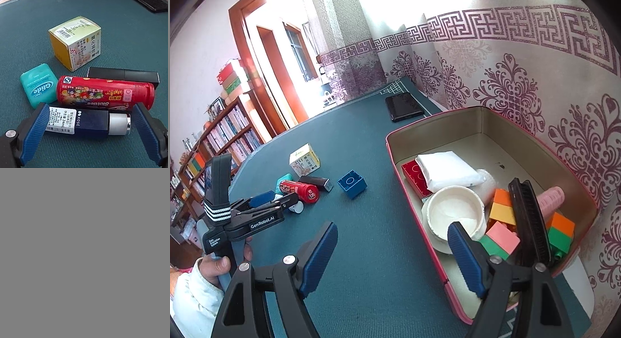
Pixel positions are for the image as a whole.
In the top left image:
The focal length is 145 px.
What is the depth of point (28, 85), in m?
0.149
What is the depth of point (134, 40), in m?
0.224
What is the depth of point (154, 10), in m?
0.291
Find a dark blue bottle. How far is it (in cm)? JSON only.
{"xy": [90, 122], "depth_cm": 11.8}
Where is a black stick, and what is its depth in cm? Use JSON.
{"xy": [123, 73], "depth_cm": 15.6}
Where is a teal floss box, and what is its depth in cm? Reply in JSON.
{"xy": [39, 85], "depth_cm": 14.9}
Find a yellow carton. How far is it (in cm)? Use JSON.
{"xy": [77, 42], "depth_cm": 15.6}
